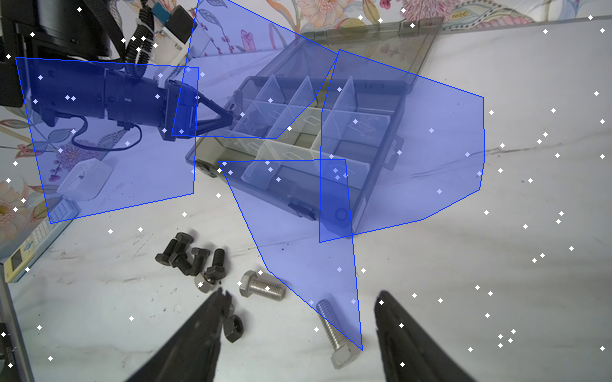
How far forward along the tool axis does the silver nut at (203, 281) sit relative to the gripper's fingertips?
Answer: 4.8 in
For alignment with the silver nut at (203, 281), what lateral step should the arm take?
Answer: 4.5 in to the left
